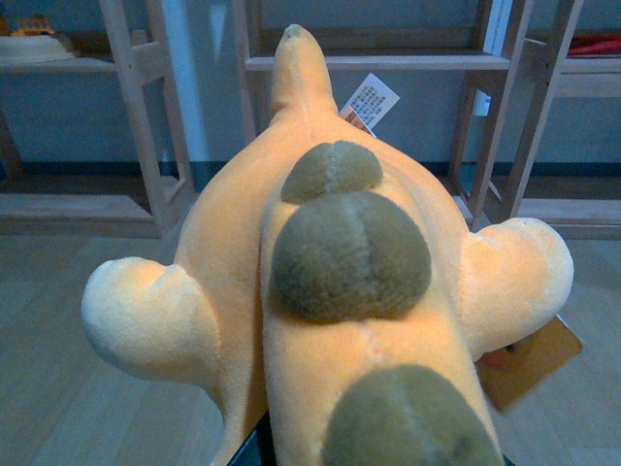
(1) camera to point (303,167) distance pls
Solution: Looks like 7.7cm.
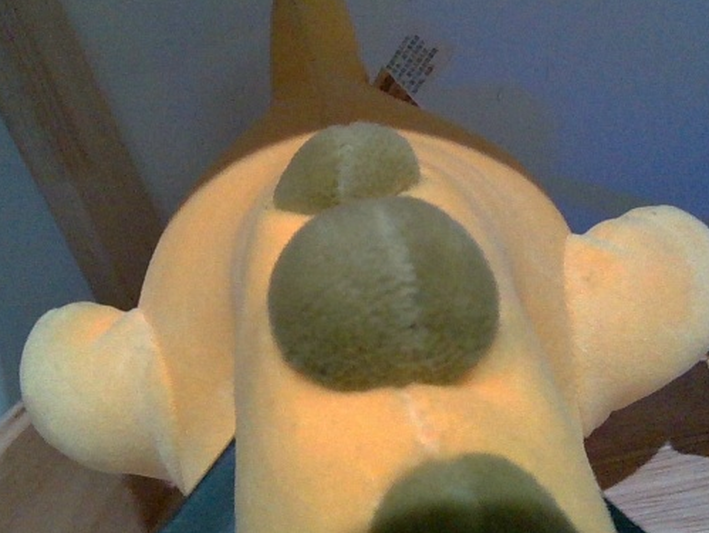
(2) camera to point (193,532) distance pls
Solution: Looks like 6.1cm.
